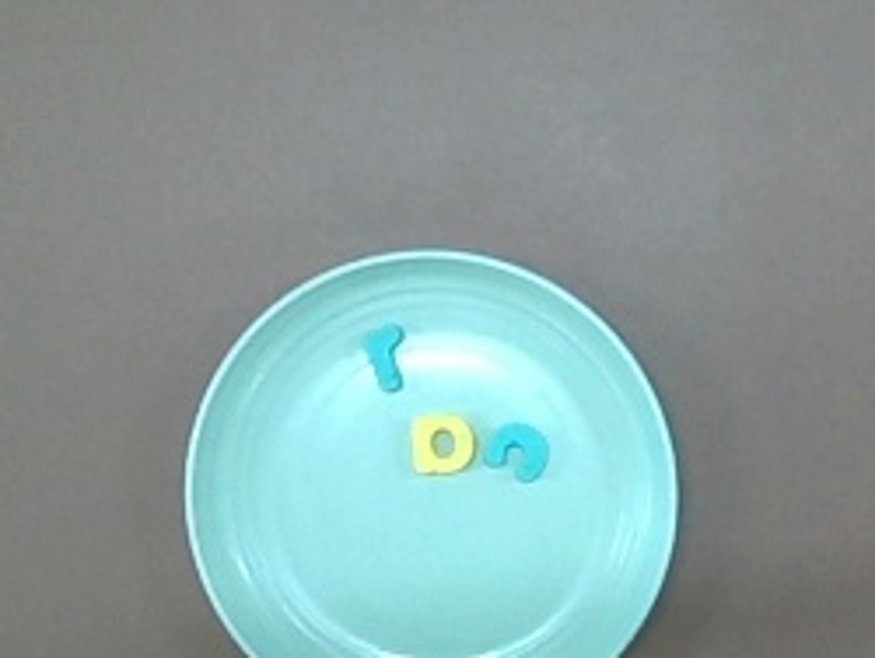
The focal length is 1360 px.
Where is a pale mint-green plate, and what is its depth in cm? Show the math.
Pixel: (432, 607)
Edges: (187, 495), (677, 495)
Apparent size = 677 - 187 = 490 px
True size ≈ 19.8 cm
Distance = focal length * true size / apparent size = 1360 * 19.8 / 490 = 55.0 cm
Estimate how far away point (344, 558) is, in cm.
56.8
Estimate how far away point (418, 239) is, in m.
0.56
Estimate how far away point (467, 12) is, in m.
0.55
